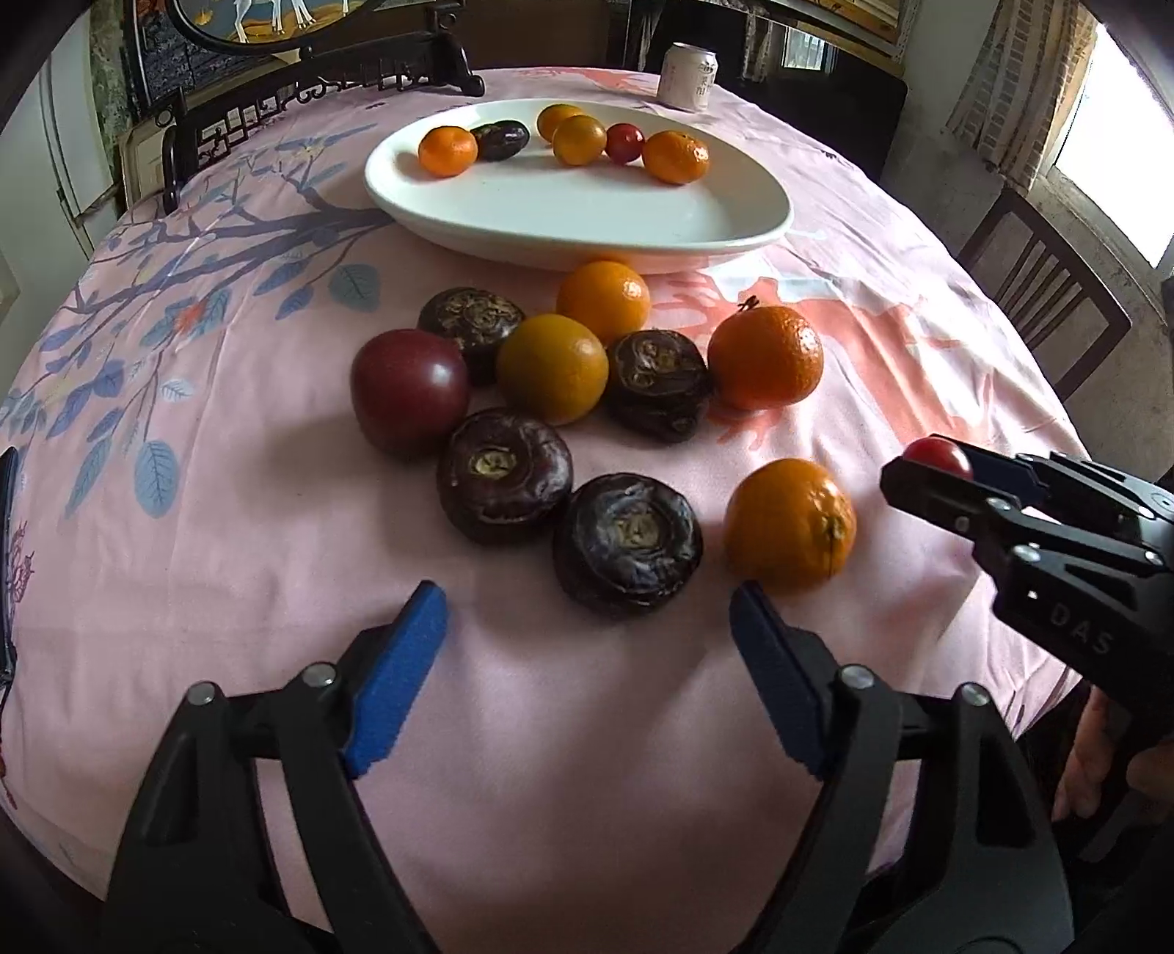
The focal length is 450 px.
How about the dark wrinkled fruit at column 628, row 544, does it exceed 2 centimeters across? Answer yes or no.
yes

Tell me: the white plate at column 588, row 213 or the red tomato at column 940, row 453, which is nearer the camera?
red tomato

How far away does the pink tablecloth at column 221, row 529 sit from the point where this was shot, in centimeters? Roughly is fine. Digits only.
12

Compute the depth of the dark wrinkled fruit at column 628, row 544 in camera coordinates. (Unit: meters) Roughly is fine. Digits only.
0.11

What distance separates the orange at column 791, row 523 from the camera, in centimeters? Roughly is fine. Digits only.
11

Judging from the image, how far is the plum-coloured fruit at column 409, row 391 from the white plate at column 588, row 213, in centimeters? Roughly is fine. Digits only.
17

